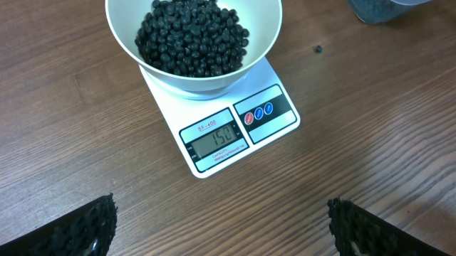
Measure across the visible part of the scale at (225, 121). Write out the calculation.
Actual size ≈ 14.9 cm
Edge pixels: (168, 124), (273, 71)
Size in pixels = √((273 - 168)² + (124 - 71)²) = 118 px
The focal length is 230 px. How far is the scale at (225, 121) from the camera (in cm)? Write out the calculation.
Depth = focal length · actual size / size in pixels = 230 · 14.9 / 118 = 29.0 cm
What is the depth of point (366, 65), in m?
0.35
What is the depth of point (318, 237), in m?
0.28
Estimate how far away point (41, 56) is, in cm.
29.4
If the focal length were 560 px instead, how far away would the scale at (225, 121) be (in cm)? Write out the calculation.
Depth = focal length · actual size / size in pixels = 560 · 14.9 / 118 = 70.7 cm
